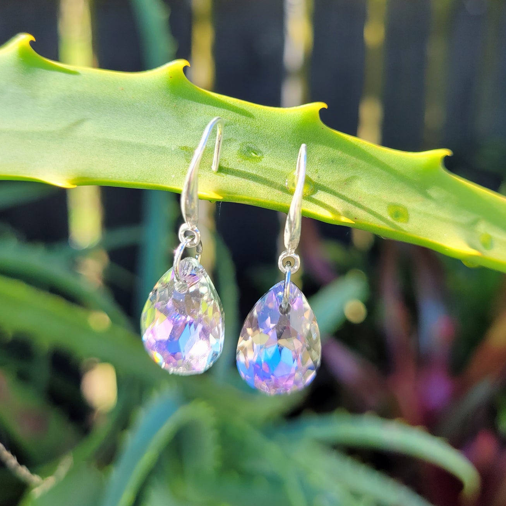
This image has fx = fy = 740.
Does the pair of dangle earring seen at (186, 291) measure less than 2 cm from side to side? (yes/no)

Yes.

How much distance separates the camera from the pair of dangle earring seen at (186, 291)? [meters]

0.111 m.

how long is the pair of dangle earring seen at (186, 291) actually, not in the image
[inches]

1.5 in.

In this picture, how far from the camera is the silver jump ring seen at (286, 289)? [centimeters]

11.1 cm.

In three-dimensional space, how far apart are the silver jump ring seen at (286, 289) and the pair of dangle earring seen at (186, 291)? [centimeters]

1.5 cm.

